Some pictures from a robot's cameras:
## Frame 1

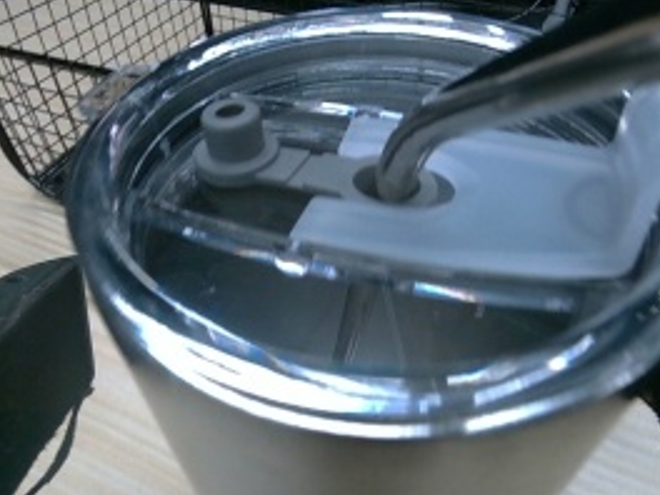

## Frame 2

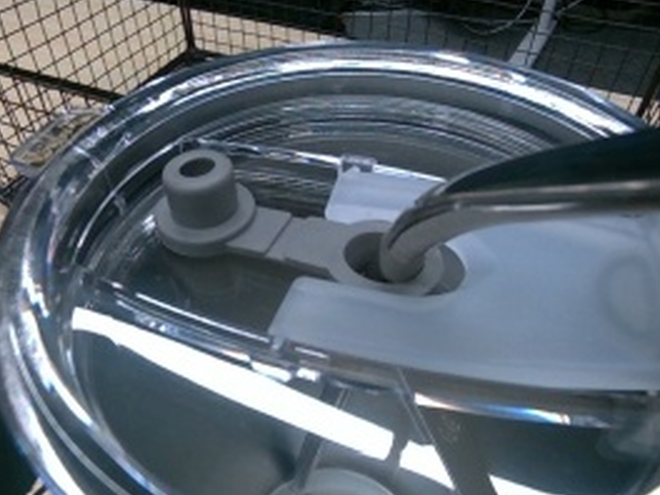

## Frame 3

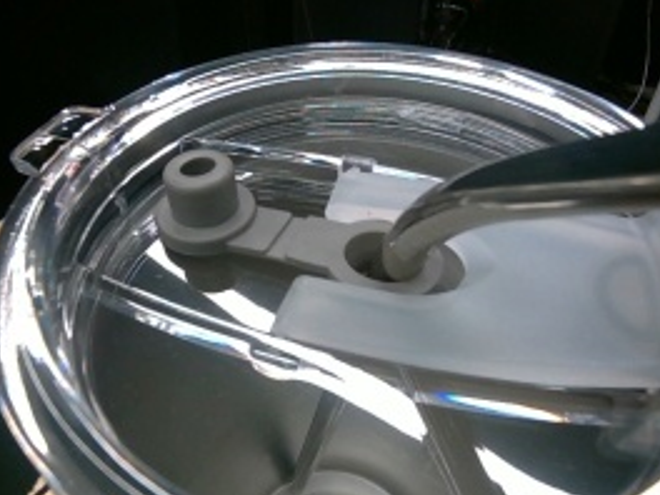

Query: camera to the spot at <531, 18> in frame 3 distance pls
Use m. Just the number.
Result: 1.67
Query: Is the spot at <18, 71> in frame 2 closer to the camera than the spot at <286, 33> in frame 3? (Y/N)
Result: Y
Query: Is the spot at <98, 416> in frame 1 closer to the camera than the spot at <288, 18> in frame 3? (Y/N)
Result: Y
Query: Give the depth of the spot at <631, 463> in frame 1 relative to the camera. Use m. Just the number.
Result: 0.21
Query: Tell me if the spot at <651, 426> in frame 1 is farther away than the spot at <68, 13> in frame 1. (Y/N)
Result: N
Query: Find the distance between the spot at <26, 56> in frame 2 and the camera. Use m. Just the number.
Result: 0.44
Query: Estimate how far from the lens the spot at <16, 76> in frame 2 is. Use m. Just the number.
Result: 0.22
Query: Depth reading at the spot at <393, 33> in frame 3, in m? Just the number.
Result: 1.56
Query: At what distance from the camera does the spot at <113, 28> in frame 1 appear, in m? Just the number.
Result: 0.48
